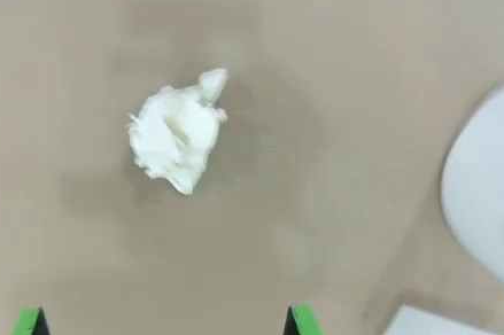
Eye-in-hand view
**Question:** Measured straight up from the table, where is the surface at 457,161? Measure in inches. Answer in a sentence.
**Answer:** It's 0.6 in up.

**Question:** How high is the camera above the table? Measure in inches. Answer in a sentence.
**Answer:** The camera is at 10.3 in.

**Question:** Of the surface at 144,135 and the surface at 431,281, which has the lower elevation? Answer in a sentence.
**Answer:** The surface at 431,281 is lower.

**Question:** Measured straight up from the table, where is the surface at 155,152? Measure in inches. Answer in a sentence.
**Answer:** It's 1.1 in up.

